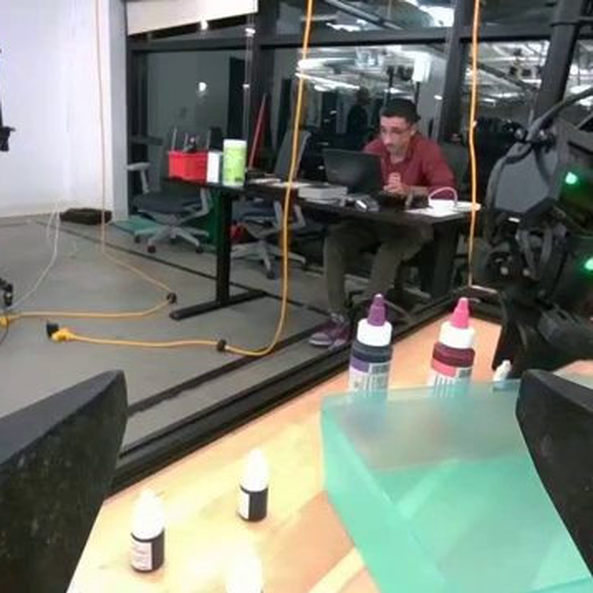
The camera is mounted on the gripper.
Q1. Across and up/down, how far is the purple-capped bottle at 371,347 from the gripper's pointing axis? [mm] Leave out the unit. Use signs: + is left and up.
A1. -65, -130

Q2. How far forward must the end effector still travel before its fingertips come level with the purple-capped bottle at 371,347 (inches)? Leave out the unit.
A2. 12.2

